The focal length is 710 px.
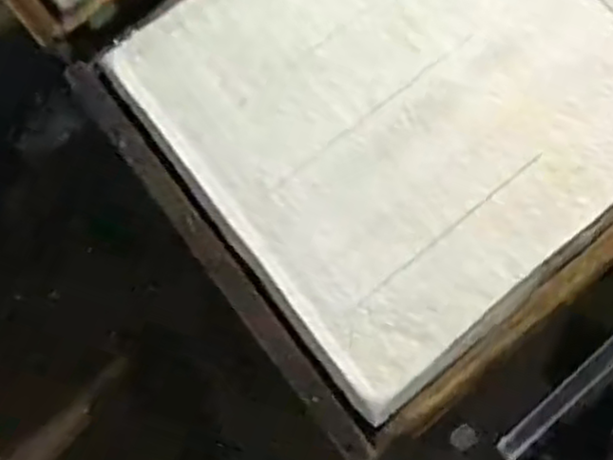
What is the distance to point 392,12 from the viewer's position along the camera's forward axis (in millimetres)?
737

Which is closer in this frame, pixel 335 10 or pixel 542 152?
pixel 542 152

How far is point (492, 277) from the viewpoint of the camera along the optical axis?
2.186 feet

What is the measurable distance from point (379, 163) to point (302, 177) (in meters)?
0.08

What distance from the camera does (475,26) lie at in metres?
0.72

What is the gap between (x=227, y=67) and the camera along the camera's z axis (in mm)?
768

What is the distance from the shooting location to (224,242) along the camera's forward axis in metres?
0.74

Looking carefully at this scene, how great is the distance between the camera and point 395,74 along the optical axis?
0.73m

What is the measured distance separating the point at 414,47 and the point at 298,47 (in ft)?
0.40

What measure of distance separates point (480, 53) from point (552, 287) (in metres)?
0.25

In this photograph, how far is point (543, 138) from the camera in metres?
0.68

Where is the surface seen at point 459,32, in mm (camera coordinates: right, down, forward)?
(158, -205, 721)

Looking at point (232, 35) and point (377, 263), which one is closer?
point (377, 263)

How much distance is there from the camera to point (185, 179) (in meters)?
0.76

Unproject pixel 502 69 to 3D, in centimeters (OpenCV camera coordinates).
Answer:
(20.0, -16.5, 70.6)

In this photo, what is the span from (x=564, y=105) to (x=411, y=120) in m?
0.15

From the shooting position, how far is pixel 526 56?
27.73 inches

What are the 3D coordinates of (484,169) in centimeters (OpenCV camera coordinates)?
(17.5, -6.0, 68.7)

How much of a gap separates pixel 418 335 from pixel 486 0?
13.98 inches

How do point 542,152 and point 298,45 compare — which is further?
point 298,45

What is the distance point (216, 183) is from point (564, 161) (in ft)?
1.15
